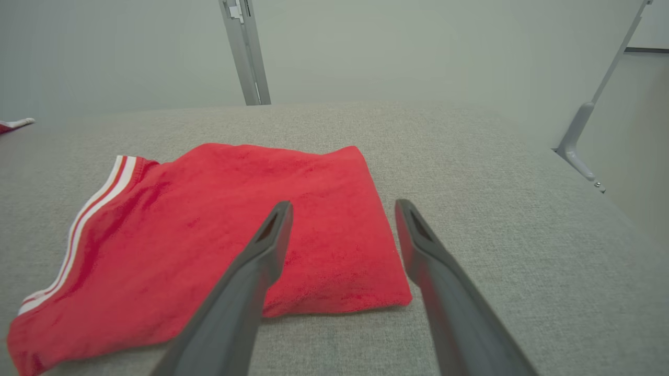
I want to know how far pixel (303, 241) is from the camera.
0.190 m.
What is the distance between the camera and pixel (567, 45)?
0.606 m.
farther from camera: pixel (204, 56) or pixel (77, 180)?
Pixel (204, 56).
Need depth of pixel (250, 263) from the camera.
0.076 m.
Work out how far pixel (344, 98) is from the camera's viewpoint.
0.671 m.
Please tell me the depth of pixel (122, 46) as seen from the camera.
0.576 m.
